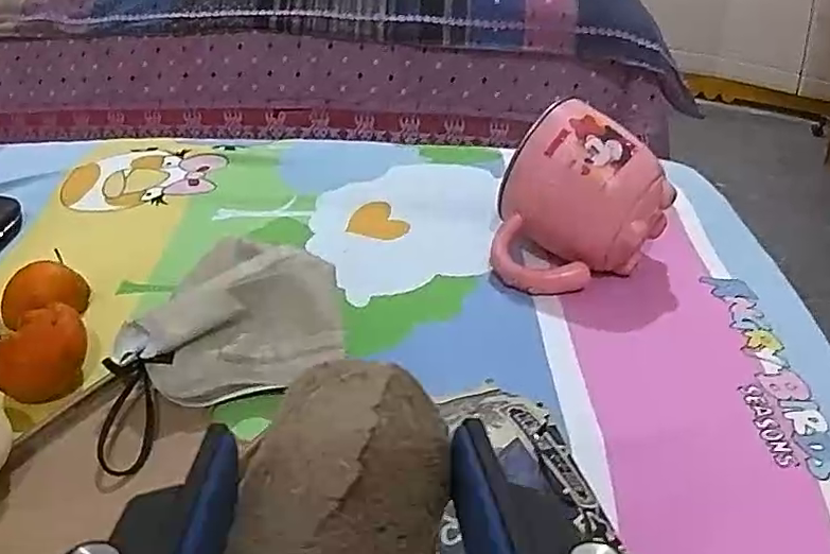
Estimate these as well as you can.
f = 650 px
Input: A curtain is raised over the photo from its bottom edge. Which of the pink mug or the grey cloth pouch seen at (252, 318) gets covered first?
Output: the grey cloth pouch
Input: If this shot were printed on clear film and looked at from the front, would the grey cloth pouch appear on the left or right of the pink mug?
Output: left
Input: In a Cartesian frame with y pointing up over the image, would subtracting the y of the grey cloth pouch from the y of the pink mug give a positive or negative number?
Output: positive
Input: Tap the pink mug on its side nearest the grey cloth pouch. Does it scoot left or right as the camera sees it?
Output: right
